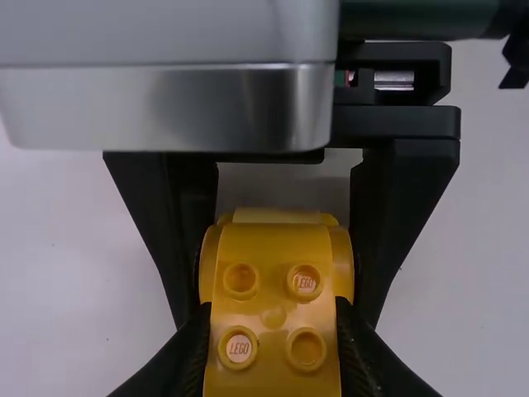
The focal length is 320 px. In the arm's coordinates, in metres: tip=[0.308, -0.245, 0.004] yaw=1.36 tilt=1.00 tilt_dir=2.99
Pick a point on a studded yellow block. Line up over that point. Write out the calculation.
Studded yellow block: pixel (273, 310)
Going straight down, the gripper lands at: (273, 318)
Offset right in the image ≈ 0.002 m
Offset up in the image ≈ -0.001 m
Image right, in the arm's axes = (cos(yaw), sin(yaw)) = (cos(1.36), sin(1.36)) = (0.209, 0.978)
Image up, in the arm's axes = (-sin(yaw), cos(yaw)) = (-0.978, 0.209)
Move = offset right · image right + offset up · image up = 0.002 · (0.209, 0.978) + (-0.001) · (-0.978, 0.209) = (0.001, 0.002) m
Target = tip + move = (0.308, -0.245) + (0.001, 0.002) = (0.309, -0.243) m
Length of the move = √(0.001² + 0.002²) = 0.002 m
Already lined up (within 0.02 m)? 0.002 < 0.02, so yes
